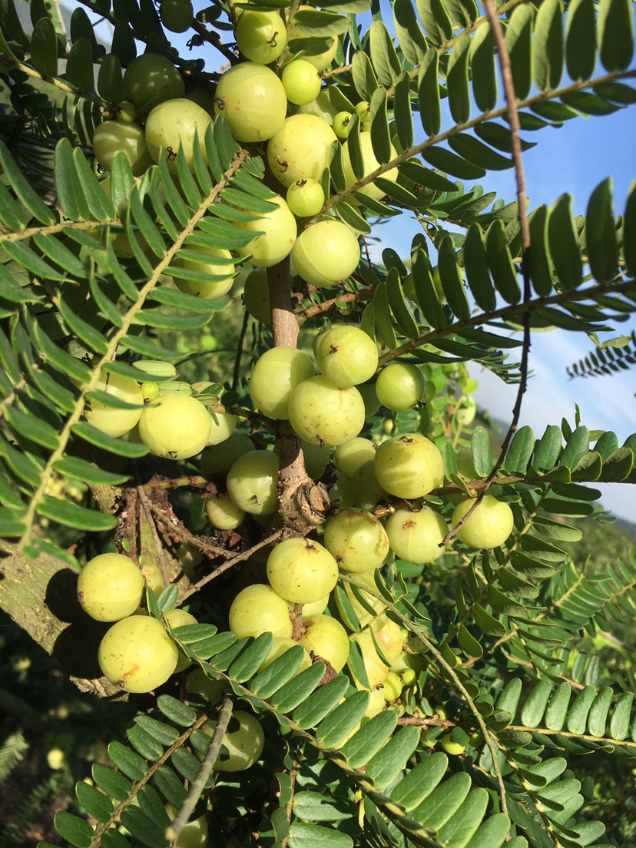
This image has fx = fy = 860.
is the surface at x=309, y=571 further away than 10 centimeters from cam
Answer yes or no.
Yes
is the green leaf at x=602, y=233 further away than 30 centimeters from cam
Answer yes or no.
No
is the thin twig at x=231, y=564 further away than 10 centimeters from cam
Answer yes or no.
Yes
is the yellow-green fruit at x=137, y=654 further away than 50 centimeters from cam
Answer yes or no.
No
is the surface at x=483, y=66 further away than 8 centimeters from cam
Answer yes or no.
Yes
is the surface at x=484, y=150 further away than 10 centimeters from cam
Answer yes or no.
Yes
